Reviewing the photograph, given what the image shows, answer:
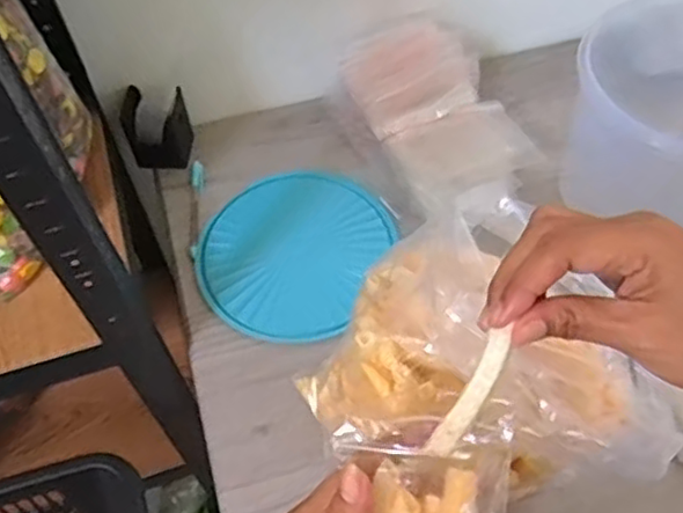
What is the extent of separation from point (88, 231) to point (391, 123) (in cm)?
39.1

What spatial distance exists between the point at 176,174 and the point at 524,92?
445mm

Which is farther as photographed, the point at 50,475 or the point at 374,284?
the point at 50,475

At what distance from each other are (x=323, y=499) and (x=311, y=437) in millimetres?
337

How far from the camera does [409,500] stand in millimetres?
346

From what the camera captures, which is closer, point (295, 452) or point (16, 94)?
point (16, 94)

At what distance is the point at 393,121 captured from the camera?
80.7 centimetres

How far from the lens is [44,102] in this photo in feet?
1.931

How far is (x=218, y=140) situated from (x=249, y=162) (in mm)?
56

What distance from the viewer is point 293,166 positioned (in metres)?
0.856

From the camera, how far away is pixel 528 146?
2.573ft

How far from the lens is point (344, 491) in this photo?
323 mm

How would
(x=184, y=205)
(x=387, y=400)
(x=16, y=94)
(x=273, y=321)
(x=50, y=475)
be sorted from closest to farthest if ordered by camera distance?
(x=16, y=94) → (x=387, y=400) → (x=50, y=475) → (x=273, y=321) → (x=184, y=205)

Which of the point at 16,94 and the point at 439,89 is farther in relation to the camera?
the point at 439,89

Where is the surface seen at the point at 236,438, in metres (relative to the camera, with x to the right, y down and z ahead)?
(-0.098, 0.170, 0.681)

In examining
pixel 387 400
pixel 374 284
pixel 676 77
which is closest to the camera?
pixel 387 400

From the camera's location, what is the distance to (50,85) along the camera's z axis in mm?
589

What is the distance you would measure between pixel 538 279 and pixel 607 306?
0.033m

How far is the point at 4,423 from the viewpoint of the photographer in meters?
0.923

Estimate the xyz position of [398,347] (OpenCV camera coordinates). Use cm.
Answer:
(4.0, 6.4, 50.8)

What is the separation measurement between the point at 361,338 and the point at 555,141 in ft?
1.620

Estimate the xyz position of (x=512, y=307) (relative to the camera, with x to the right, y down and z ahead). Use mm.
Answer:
(75, 22, 320)

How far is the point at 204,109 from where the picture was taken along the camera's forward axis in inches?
35.68
